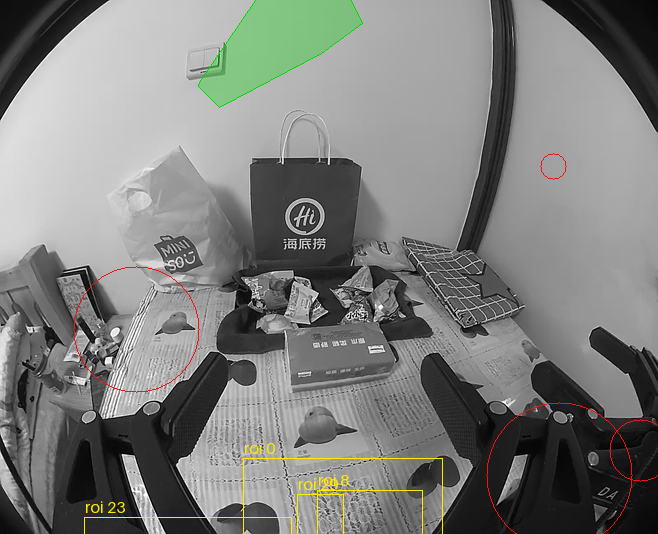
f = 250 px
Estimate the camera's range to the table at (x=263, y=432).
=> approximately 11.5 in
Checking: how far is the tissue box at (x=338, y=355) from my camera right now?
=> approximately 13.7 in
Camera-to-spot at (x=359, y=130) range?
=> approximately 20.6 in
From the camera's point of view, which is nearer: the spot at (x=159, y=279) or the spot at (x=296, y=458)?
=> the spot at (x=296, y=458)
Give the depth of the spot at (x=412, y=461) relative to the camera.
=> approximately 10.3 in
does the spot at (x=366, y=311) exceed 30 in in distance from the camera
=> no
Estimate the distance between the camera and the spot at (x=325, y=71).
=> approximately 16.4 in
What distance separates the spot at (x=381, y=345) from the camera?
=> approximately 14.4 in
